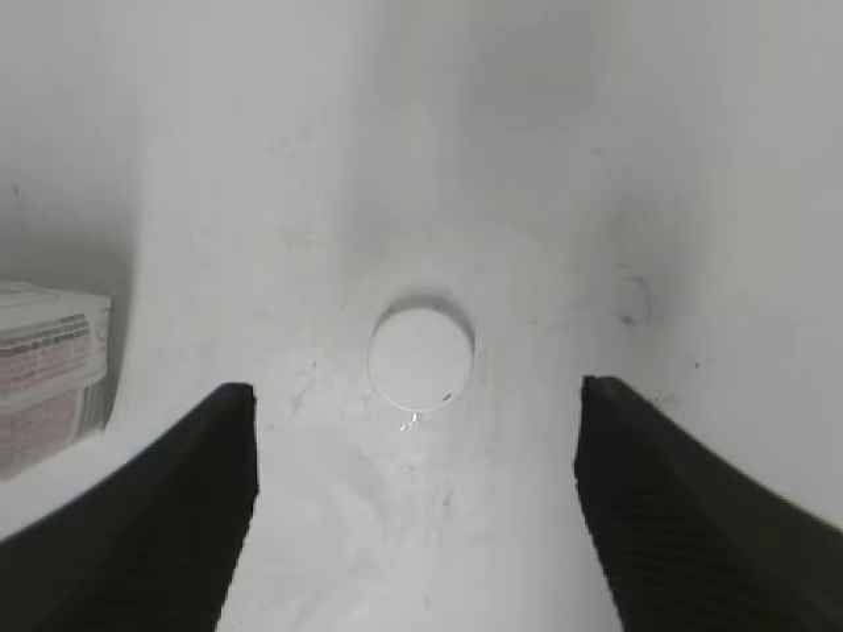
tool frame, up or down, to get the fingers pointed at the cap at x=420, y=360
Down
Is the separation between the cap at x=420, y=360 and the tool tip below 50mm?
Nope
